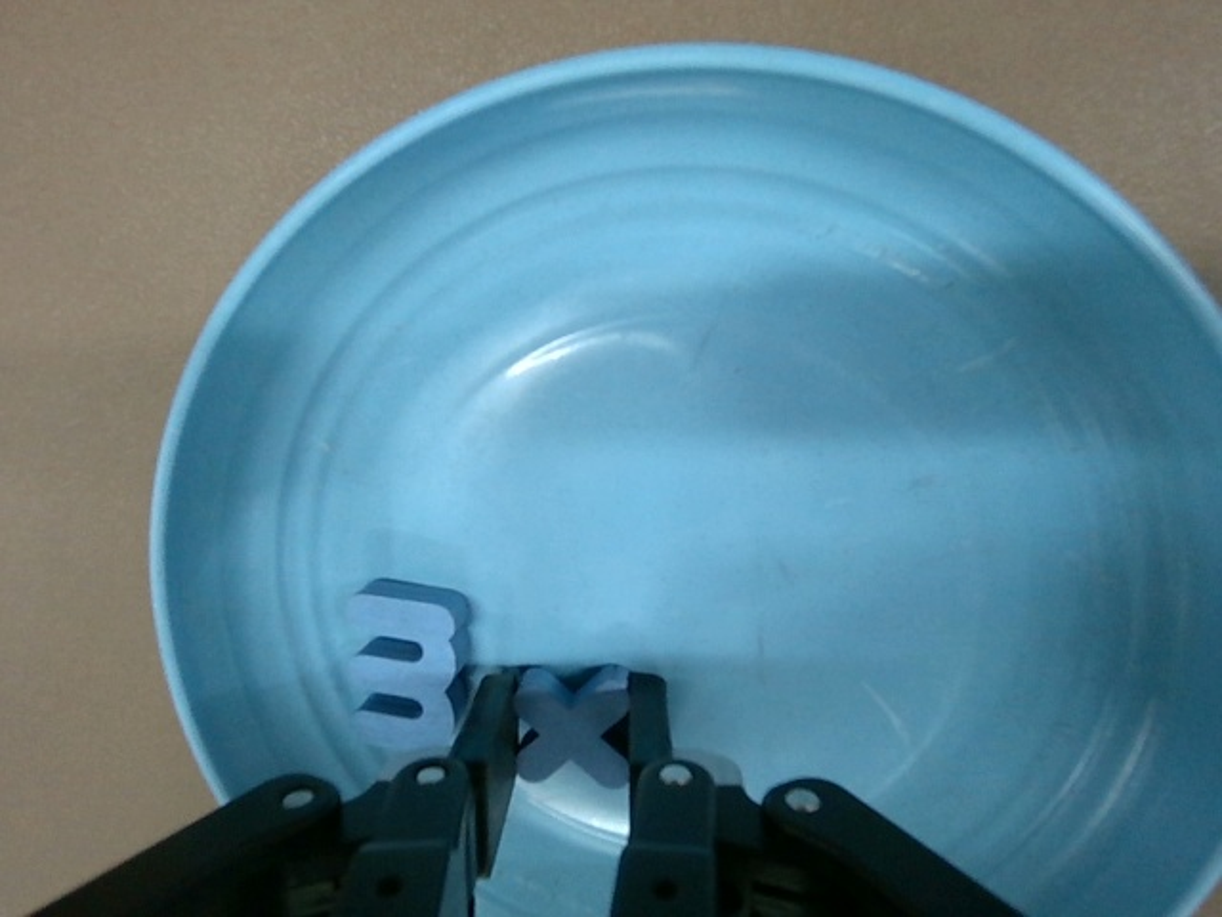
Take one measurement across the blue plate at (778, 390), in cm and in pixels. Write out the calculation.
Physical size ≈ 12.9 cm
Edge pixels: (679, 741), (778, 51)
Size in the image = sqrt((778 - 679)^2 + (741 - 51)^2) = 697 px
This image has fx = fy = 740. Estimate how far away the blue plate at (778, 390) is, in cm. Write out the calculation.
Distance = focal length * physical size / size in the image = 740 * 12.9 / 697 = 13.7 cm
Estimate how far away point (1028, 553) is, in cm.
13.7
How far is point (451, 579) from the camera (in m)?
0.157
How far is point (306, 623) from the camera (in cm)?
16.0
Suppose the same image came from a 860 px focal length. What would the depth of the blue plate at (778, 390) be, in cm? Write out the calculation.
Distance = focal length * physical size / size in the image = 860 * 12.9 / 697 = 15.9 cm
